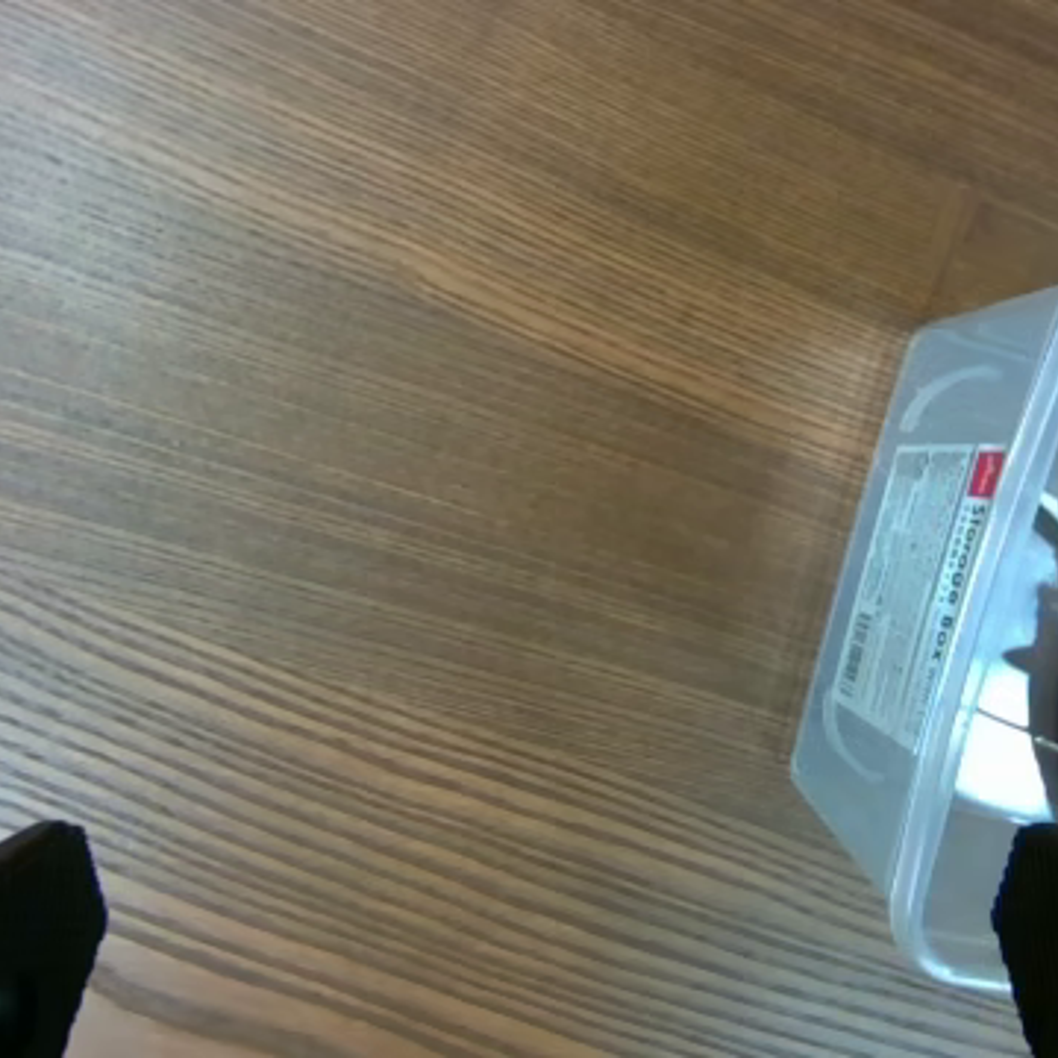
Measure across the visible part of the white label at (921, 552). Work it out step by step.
Actual size ≈ 7.8 cm
Edges: (872, 722), (952, 449)
Size in pixels = √((952 − 872)² + (722 − 449)²) = 284 px
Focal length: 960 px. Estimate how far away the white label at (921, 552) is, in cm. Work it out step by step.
Distance = focal length × actual size ÷ size in pixels = 960 × 7.8 ÷ 284 = 26.4 cm
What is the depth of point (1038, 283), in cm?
31.7
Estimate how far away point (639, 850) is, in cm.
32.1
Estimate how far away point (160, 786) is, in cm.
29.4
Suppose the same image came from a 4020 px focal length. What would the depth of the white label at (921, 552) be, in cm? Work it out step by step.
Distance = focal length × actual size ÷ size in pixels = 4020 × 7.8 ÷ 284 = 110.4 cm
